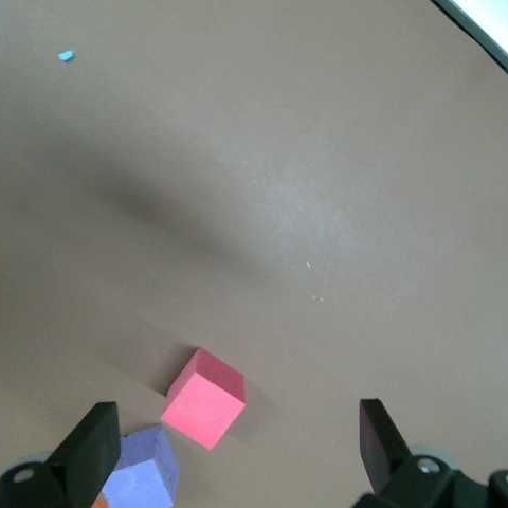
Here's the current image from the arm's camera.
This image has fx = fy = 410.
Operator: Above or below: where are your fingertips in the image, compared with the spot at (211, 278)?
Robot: In the image, the fingertips are below the spot at (211, 278).
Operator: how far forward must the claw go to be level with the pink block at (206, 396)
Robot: Close to 21.1 cm.
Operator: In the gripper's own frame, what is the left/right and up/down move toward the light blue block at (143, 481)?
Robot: Move 10.7 cm to the left and 18.4 cm down to align with the light blue block at (143, 481).
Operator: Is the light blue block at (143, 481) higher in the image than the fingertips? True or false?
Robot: False.
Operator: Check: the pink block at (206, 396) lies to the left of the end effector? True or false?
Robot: true
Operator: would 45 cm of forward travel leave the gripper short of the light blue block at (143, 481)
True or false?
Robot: false
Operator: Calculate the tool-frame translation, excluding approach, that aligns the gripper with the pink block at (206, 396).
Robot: Aligning the claw with the pink block at (206, 396) in the gripper frame takes 4.4 cm to the left and 9.8 cm down.
